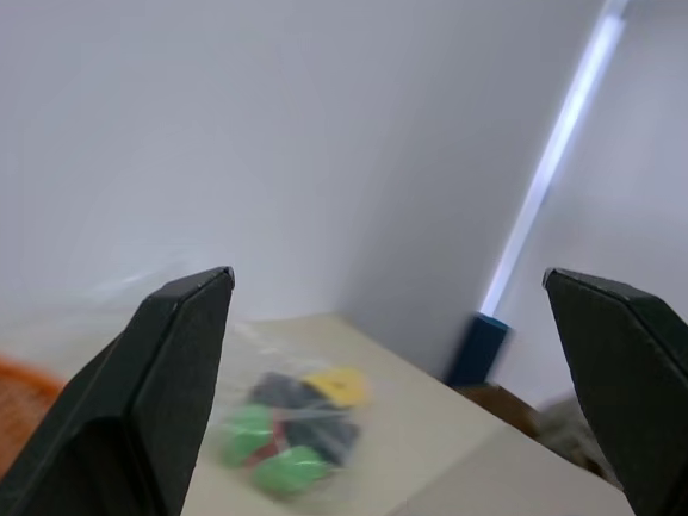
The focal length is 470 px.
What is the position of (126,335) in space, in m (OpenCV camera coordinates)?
(-0.033, 0.012, 0.071)

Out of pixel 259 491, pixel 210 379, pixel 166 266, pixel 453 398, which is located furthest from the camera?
pixel 453 398

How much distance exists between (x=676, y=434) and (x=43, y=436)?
0.277 feet

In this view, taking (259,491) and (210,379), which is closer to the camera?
(210,379)

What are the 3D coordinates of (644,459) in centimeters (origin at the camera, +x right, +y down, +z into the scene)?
(4.6, 3.1, 7.1)

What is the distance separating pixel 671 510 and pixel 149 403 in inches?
2.98

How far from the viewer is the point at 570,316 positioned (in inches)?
3.67

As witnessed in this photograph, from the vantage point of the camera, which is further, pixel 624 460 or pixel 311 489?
pixel 311 489

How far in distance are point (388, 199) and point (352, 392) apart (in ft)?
1.526

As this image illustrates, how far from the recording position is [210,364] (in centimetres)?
9.0

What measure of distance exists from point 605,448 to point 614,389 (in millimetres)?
12

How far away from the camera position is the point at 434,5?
82.0cm

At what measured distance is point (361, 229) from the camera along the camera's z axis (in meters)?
0.890

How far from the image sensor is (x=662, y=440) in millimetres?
68

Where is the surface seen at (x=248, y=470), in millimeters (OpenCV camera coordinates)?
(-85, 191, 421)

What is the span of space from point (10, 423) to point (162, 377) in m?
0.361

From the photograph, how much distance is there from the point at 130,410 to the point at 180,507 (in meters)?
0.025

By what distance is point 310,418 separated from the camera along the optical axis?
0.460m

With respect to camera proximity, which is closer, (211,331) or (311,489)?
(211,331)

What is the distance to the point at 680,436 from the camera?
0.211ft

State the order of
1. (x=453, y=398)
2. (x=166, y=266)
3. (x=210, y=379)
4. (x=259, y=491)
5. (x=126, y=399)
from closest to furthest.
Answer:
1. (x=126, y=399)
2. (x=210, y=379)
3. (x=259, y=491)
4. (x=166, y=266)
5. (x=453, y=398)

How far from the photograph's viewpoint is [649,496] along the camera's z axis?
0.071 m

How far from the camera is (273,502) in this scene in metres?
0.400
